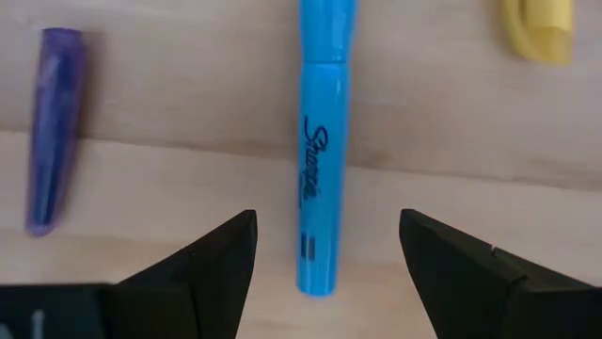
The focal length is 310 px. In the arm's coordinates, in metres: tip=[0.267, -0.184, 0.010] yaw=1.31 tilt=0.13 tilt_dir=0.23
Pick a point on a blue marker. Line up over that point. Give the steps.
Blue marker: at (320, 141)
Spot straight below the gripper: (330, 221)
Gap right in the image ≈ -0.004 m
Gap up in the image ≈ 0.030 m
Image right, in the arm's axes = (cos(yaw), sin(yaw)) = (cos(1.31), sin(1.31)) = (0.258, 0.966)
Image up, in the arm's axes = (-sin(yaw), cos(yaw)) = (-0.966, 0.258)
Move = gap right · image right + gap up · image up = -0.004 · (0.258, 0.966) + 0.030 · (-0.966, 0.258) = (-0.030, 0.004) m
New position = tip + move = (0.267, -0.184) + (-0.030, 0.004) = (0.237, -0.180) m
Distance to move = √((-0.030)² + 0.004²) = 0.030 m
Lined up to begin with (within 0.02 m)? 0.030 ≥ 0.02, so no
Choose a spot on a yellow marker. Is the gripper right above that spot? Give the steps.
Yellow marker: at (538, 29)
Spot straight below the gripper: (330, 221)
Gap right in the image ≈ 0.065 m
Gap up in the image ≈ 0.064 m
Image right, in the arm's axes = (cos(yaw), sin(yaw)) = (cos(1.31), sin(1.31)) = (0.258, 0.966)
Image up, in the arm's axes = (-sin(yaw), cos(yaw)) = (-0.966, 0.258)
Move = gap right · image right + gap up · image up = 0.065 · (0.258, 0.966) + 0.064 · (-0.966, 0.258) = (-0.045, 0.079) m
New position = tip + move = (0.267, -0.184) + (-0.045, 0.079) = (0.222, -0.105) m
Distance to move = √((-0.045)² + 0.079²) = 0.091 m
Lined up (within 0.02 m)? 0.091 ≥ 0.02, so no
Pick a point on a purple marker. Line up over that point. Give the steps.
Purple marker: at (52, 127)
Spot straight below the gripper: (330, 221)
Gap right in the image ≈ -0.099 m
Gap up in the image ≈ 0.033 m
Image right, in the arm's axes = (cos(yaw), sin(yaw)) = (cos(1.31), sin(1.31)) = (0.258, 0.966)
Image up, in the arm's axes = (-sin(yaw), cos(yaw)) = (-0.966, 0.258)
Move = gap right · image right + gap up · image up = -0.099 · (0.258, 0.966) + 0.033 · (-0.966, 0.258) = (-0.057, -0.087) m
New position = tip + move = (0.267, -0.184) + (-0.057, -0.087) = (0.210, -0.271) m
Distance to move = √((-0.057)² + (-0.087)²) = 0.104 m
Lined up to begin with (within 0.02 m)? 0.104 ≥ 0.02, so no
